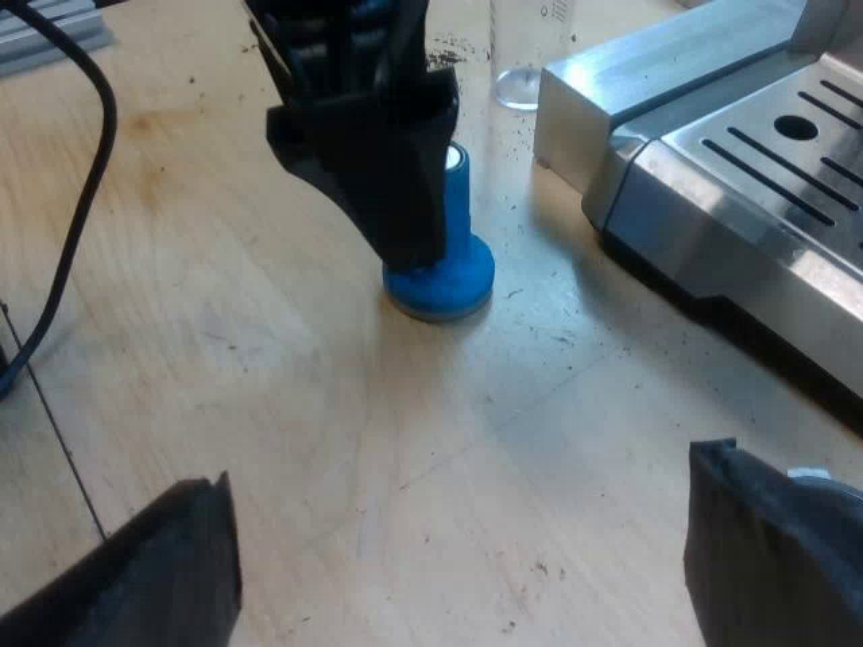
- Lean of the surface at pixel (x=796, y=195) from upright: 88°
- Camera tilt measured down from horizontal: 48°
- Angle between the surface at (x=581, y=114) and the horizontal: 88°
